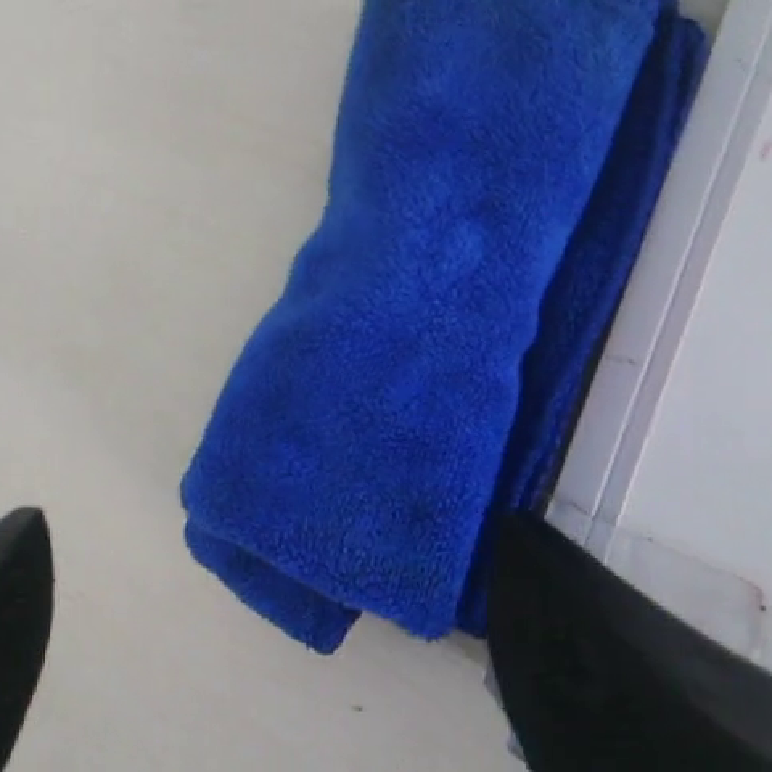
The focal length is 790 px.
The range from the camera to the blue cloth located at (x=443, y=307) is 16 centimetres.
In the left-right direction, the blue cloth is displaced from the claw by 3 centimetres to the right.
